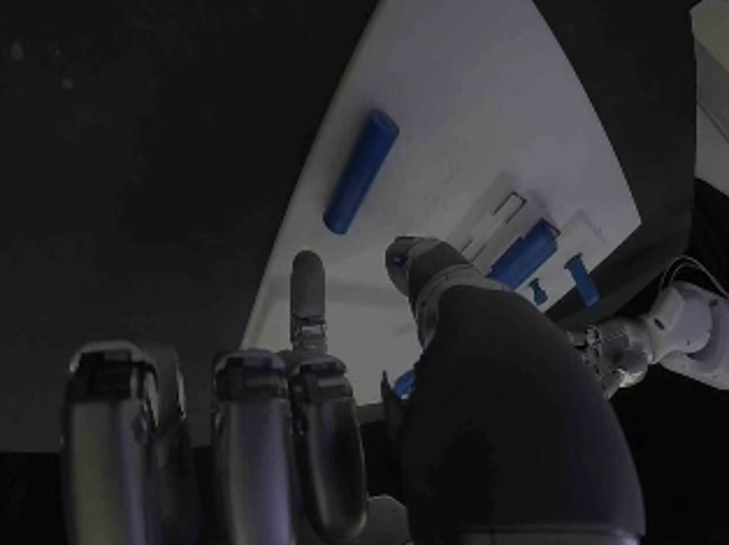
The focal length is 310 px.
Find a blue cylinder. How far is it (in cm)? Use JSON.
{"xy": [379, 133], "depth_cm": 11.6}
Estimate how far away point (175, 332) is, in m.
0.191
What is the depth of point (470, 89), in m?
0.123
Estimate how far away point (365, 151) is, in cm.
12.1
